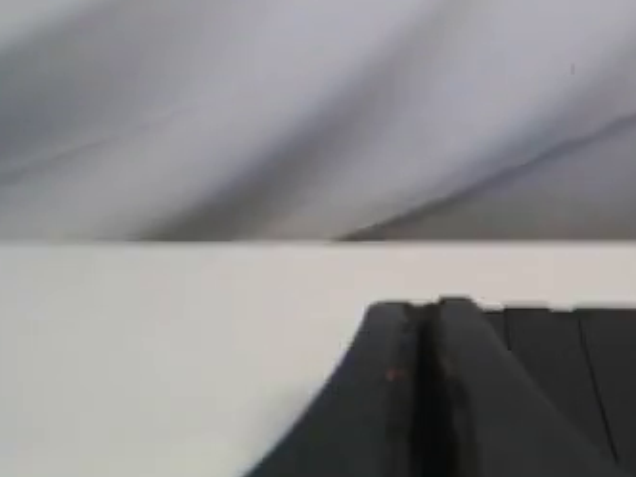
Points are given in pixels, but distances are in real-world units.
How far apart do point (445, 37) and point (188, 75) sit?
0.821 ft

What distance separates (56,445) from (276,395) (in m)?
0.116

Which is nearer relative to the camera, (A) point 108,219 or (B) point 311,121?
(B) point 311,121

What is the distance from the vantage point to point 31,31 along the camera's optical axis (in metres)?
0.917

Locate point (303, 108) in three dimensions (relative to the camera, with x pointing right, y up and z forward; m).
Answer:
(-0.014, 0.127, 0.918)

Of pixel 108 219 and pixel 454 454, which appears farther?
pixel 108 219

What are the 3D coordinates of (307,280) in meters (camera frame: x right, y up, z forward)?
(-0.007, -0.029, 0.674)

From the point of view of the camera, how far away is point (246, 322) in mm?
626

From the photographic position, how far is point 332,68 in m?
0.897

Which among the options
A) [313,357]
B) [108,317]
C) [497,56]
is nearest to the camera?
[313,357]

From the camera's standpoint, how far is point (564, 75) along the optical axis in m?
0.878

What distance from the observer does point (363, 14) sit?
87.3 centimetres

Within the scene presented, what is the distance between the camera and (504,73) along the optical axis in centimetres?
88.3

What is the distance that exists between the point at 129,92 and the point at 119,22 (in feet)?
0.229

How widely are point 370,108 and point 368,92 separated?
16 mm

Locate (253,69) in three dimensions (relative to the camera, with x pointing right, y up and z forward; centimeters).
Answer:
(-6.2, 16.2, 90.6)

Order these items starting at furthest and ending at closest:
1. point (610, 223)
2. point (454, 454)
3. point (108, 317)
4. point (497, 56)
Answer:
point (610, 223)
point (497, 56)
point (108, 317)
point (454, 454)

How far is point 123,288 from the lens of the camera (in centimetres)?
68.3

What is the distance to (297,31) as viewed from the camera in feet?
2.907

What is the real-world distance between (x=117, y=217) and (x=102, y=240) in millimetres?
33

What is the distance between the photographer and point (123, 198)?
98.7 cm

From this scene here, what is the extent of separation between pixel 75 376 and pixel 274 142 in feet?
1.337

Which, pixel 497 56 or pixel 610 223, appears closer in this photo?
pixel 497 56
